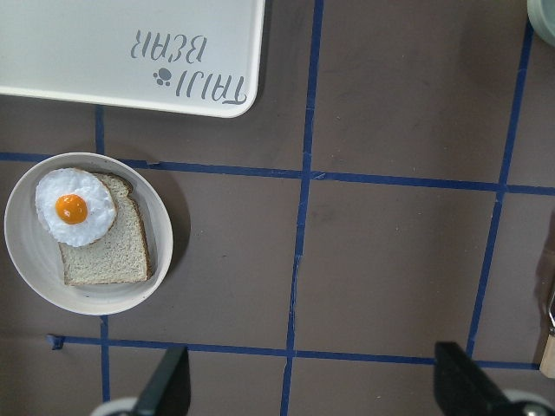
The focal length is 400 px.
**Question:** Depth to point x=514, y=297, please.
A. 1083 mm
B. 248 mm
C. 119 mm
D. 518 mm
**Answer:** D

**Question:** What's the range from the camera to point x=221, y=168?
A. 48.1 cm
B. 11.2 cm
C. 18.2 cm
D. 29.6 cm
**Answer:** A

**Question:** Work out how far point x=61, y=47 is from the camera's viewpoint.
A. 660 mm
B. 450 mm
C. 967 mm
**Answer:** B

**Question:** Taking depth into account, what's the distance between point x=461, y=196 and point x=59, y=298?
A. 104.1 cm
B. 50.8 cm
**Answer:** B

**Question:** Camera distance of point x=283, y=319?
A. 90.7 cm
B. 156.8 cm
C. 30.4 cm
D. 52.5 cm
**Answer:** D

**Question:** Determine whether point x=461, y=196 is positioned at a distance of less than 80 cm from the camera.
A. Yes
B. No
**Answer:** A

